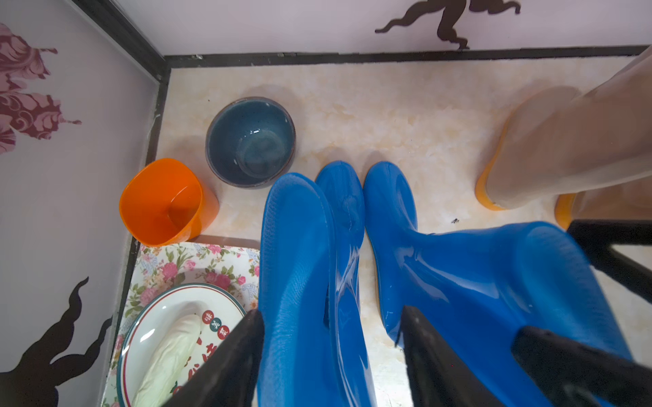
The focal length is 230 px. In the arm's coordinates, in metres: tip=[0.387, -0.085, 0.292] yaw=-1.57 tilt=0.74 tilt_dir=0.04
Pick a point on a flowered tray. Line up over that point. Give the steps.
Flowered tray: pixel (168, 266)
Going straight down, the gripper lands at: (335, 278)
Offset right in the image ≈ -0.275 m
Offset up in the image ≈ 0.017 m
Image right, in the arm's axes = (cos(yaw), sin(yaw)) = (cos(-1.57), sin(-1.57)) = (0.001, -1.000)
Image up, in the arm's axes = (-sin(yaw), cos(yaw)) = (1.000, 0.001)
Move = offset right × image right + offset up × image up = -0.275 × (0.001, -1.000) + 0.017 × (1.000, 0.001) = (0.017, 0.275) m
New position = tip + move = (0.387, -0.085) + (0.017, 0.275) = (0.404, 0.190) m
Distance to move = √(0.017² + 0.275²) = 0.276 m
Already lined up (within 0.02 m)? 0.276 ≥ 0.02, so no
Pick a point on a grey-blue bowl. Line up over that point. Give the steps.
Grey-blue bowl: pixel (250, 136)
Going straight down, the gripper lands at: (335, 278)
Offset right in the image ≈ -0.147 m
Offset up in the image ≈ 0.223 m
Image right, in the arm's axes = (cos(yaw), sin(yaw)) = (cos(-1.57), sin(-1.57)) = (0.001, -1.000)
Image up, in the arm's axes = (-sin(yaw), cos(yaw)) = (1.000, 0.001)
Move = offset right × image right + offset up × image up = -0.147 × (0.001, -1.000) + 0.223 × (1.000, 0.001) = (0.223, 0.147) m
New position = tip + move = (0.387, -0.085) + (0.223, 0.147) = (0.610, 0.062) m
Distance to move = √(0.223² + 0.147²) = 0.267 m
Already lined up (within 0.02 m)? 0.267 ≥ 0.02, so no
